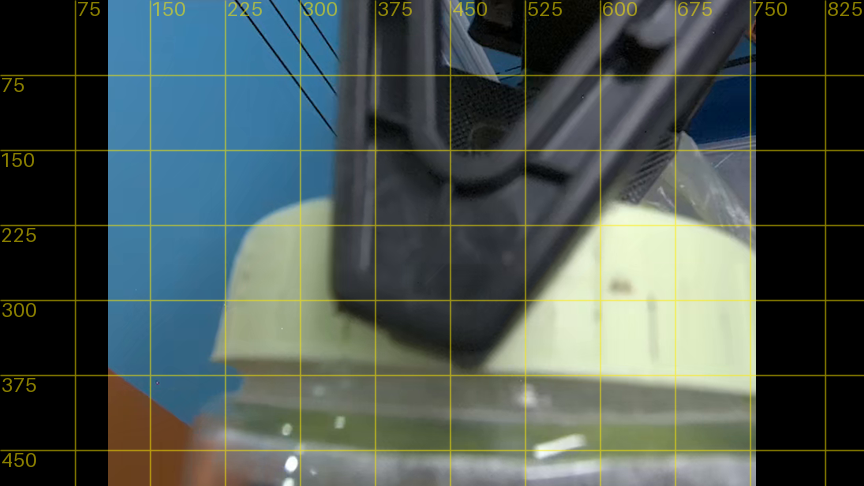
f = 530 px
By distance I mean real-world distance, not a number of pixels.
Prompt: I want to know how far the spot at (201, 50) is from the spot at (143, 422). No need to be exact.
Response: Approx. 13 inches.

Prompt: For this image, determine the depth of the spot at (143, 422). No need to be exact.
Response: Approx. 20 inches.

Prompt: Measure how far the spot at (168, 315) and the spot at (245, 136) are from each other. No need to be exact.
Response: Approx. 7 inches.

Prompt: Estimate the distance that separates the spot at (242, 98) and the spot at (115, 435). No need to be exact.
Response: Approx. 12 inches.

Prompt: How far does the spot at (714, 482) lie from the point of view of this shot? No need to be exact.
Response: Approx. 2 inches.

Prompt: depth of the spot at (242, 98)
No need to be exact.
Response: Approx. 22 inches.

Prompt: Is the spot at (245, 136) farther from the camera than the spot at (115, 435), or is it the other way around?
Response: The spot at (245, 136).

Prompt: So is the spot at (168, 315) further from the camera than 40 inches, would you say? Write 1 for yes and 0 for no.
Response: 0

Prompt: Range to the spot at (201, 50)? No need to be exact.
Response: Approx. 21 inches.

